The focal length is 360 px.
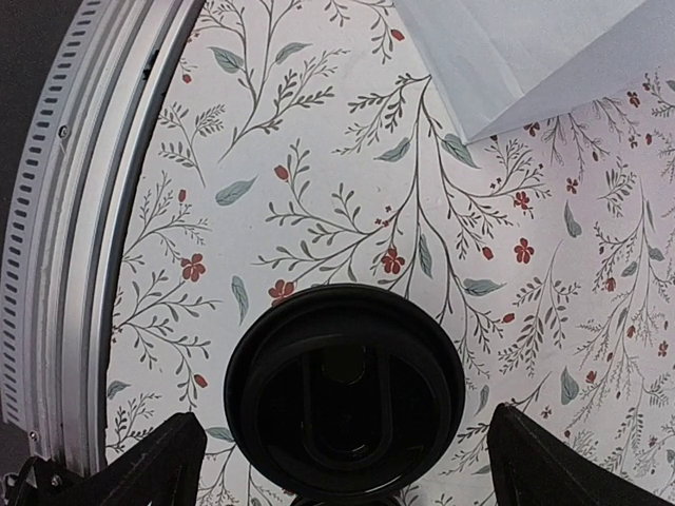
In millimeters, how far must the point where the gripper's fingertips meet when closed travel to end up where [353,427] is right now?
19

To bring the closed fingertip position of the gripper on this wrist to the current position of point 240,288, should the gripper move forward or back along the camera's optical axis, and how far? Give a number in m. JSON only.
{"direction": "forward", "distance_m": 0.134}

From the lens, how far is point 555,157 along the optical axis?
0.756ft

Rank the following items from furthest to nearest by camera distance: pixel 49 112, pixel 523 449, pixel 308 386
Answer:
1. pixel 49 112
2. pixel 308 386
3. pixel 523 449

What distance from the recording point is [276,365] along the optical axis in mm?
105

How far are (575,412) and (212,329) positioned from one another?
11.54 inches

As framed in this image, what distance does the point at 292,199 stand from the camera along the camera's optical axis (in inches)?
8.94

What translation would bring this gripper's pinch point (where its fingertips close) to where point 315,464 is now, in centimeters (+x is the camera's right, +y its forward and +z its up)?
(-0.9, 1.7, -2.2)

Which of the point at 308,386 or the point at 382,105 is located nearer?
the point at 308,386

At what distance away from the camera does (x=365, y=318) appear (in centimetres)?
11.0

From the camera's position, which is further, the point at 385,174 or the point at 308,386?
the point at 385,174

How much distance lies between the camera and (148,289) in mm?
226

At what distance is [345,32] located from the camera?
22.6 cm

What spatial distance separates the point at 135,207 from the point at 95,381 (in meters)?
0.14

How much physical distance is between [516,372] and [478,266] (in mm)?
87

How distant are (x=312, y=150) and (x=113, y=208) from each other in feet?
0.49

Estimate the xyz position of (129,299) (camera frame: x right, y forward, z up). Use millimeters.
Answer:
(-150, 225, -35)

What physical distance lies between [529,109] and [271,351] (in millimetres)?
185

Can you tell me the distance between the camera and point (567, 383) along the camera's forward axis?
0.764 ft

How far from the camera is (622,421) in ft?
0.77

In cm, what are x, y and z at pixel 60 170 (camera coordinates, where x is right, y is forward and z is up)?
(-22.1, 22.2, 6.4)

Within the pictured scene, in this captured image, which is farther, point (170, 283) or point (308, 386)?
point (170, 283)

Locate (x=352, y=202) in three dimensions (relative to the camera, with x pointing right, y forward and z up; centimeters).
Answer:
(0.9, 22.8, 3.0)

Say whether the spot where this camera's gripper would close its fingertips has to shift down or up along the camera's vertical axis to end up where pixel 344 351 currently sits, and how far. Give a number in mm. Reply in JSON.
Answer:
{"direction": "up", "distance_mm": 21}

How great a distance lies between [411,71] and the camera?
0.23 meters

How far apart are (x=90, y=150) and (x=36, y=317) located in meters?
0.15

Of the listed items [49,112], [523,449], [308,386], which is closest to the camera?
[523,449]
